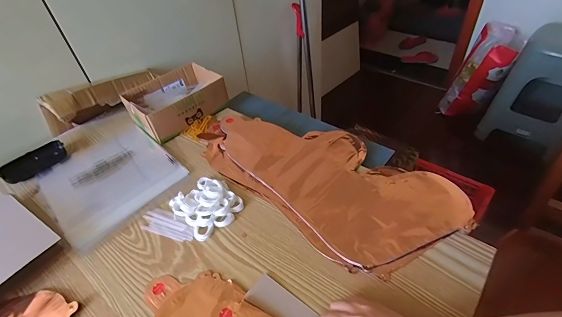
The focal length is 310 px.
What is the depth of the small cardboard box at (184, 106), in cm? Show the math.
Edges: (135, 122), (222, 75)
Physical size ≈ 21.1 cm
Size in the image = √((222 - 135)² + (122 - 75)²) = 99 px
Distance = focal length · physical size / size in the image = 310 · 21.1 / 99 = 66.1 cm
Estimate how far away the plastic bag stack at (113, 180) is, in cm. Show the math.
Edges: (57, 223), (161, 147)
Physical size ≈ 23.5 cm
Size in the image = √((161 - 57)² + (223 - 147)²) = 129 px
Distance = focal length · physical size / size in the image = 310 · 23.5 / 129 = 56.5 cm
